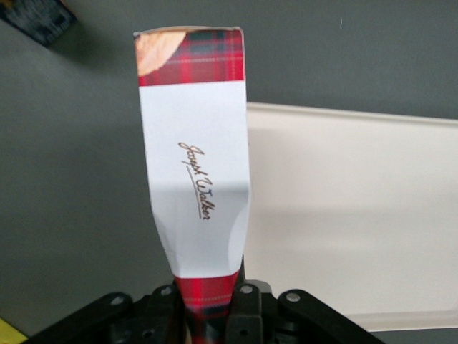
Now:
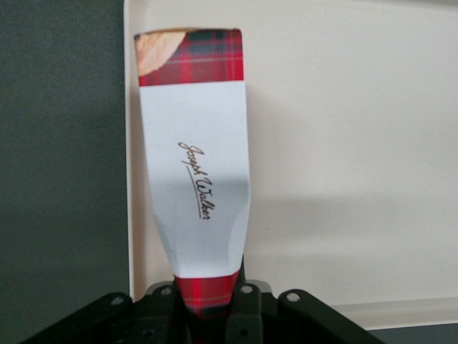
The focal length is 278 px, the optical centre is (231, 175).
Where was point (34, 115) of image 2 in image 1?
[144, 195]
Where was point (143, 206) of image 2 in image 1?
hidden
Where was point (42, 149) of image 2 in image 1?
[147, 216]
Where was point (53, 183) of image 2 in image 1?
[151, 236]
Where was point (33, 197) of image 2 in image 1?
[139, 244]
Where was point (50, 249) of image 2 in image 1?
[146, 276]
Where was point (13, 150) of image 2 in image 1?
[130, 216]
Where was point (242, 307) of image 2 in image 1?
on the gripper
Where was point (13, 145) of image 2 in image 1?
[130, 213]
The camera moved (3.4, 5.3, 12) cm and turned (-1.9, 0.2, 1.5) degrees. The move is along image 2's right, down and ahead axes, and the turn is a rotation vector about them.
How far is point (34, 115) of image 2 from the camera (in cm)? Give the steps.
Same point in image 1: (144, 195)
Lens distortion: small
Without the rotation = (144, 195) rotated by (1.9, -0.2, -1.5) degrees = (144, 188)
Parallax in x = 144 - 34 = 110 px
Pixels from centre = 144 - 231 = -87 px
Depth = (focal length × move right - pixels from centre × move ahead) / parallax = (278 × 3.4 - (-87) × 12) / 110 = (945.2 - (-1044)) / 110 = 1989.2 / 110 = 18.1 cm
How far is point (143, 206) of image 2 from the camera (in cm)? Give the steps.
Same point in image 1: hidden, so can't triangulate
Depth ≈ 20.2 cm
